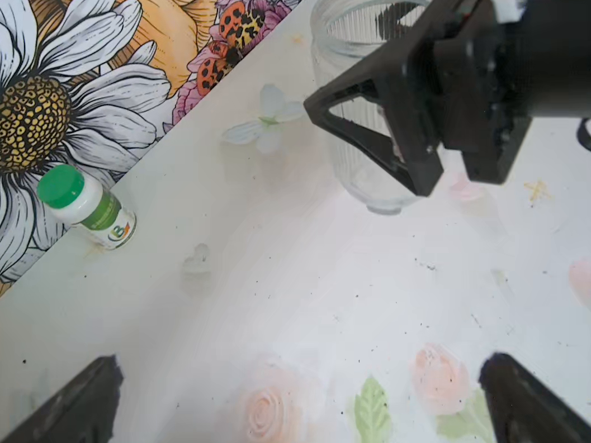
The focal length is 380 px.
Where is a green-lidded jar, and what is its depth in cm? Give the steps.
Location: (74, 196)
Endpoints: (42, 177), (131, 234)
Apparent size = √((131 - 42)² + (234 - 177)²) = 106 px
Physical size ≈ 10.5 cm
Depth = focal length · physical size / apparent size = 380 · 10.5 / 106 = 37.6 cm
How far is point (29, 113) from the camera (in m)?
0.388
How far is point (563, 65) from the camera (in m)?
0.134
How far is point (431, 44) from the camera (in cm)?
14.5
